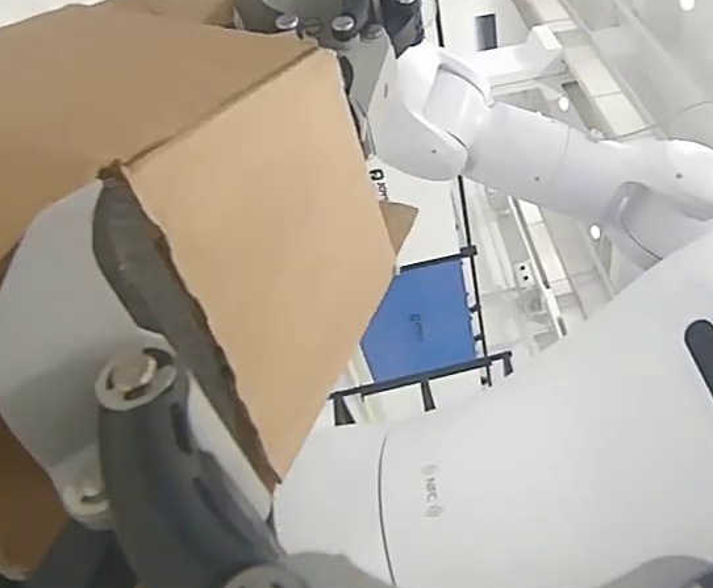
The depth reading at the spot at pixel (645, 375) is 43.0cm.
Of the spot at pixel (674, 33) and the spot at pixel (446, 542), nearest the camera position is the spot at pixel (446, 542).
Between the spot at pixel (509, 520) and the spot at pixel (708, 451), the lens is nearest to the spot at pixel (708, 451).
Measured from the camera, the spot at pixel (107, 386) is 8.7cm away.
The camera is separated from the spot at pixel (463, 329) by 414.9cm.
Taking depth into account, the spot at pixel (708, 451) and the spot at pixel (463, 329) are 380.4cm apart.
